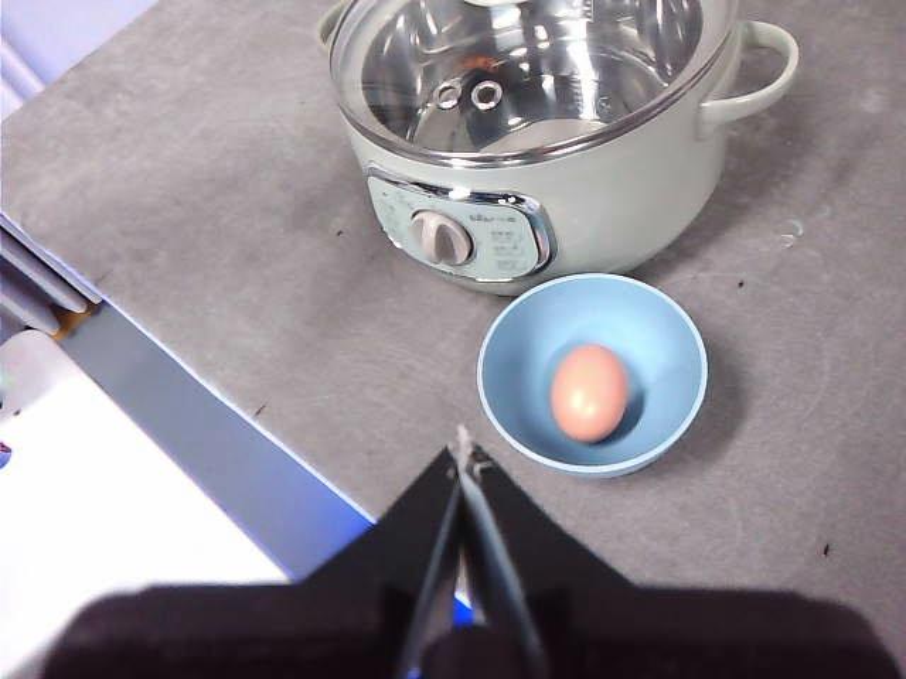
(1) Ignoring the half of the frame that the egg near (x=589, y=388) is in, which half remains to look at, left or right?
Options: left | right
Solution: left
(2) Which direction, as seen by the camera, would carry the lid toward the egg near (x=589, y=388) rather than away from it: right or left?
Options: right | left
Solution: right
